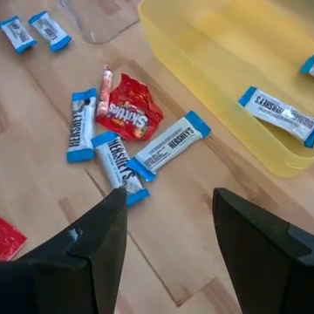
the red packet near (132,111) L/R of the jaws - Left
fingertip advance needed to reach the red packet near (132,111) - 23.0 centimeters
